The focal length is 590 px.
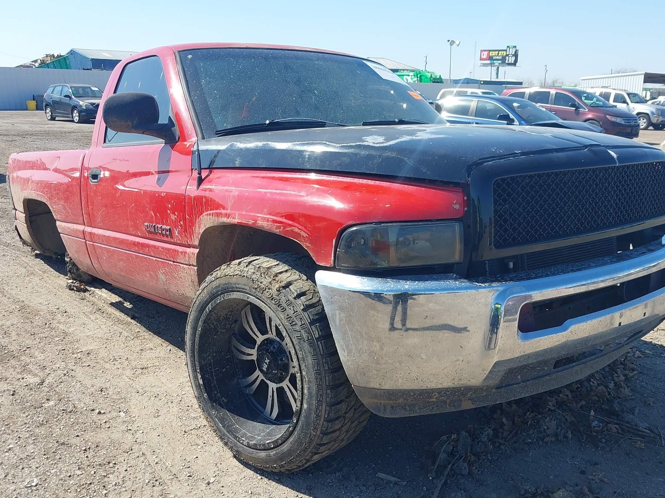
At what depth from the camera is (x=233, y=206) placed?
2554 mm

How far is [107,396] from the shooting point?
3169 mm

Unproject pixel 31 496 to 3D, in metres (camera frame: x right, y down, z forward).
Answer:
(-1.17, 0.97, 2.37)

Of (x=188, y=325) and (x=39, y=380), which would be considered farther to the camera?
(x=39, y=380)

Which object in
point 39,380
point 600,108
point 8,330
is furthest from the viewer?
point 600,108

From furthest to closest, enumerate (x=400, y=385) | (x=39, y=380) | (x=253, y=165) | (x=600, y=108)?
1. (x=600, y=108)
2. (x=39, y=380)
3. (x=253, y=165)
4. (x=400, y=385)

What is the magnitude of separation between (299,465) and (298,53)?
238 centimetres

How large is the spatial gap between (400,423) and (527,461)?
0.63 metres

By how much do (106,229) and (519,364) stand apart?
2.64 m

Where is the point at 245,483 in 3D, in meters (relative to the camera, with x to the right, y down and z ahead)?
(-0.36, 0.97, 2.47)

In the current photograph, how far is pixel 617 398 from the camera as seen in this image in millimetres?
2976

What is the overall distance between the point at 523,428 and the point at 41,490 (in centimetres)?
207

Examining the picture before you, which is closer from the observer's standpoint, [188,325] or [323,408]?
[323,408]

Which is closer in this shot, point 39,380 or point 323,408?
point 323,408

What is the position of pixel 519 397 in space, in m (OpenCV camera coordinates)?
(0.69, 0.55, 2.16)

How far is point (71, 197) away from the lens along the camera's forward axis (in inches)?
157

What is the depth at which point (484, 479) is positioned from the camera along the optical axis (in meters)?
2.41

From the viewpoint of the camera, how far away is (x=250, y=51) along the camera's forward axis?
11.2 ft

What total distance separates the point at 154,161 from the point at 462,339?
1.98m

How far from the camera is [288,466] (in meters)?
2.39

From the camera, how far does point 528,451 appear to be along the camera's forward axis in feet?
8.45

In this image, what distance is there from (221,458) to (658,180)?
7.74 feet

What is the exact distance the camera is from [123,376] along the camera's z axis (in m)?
3.40
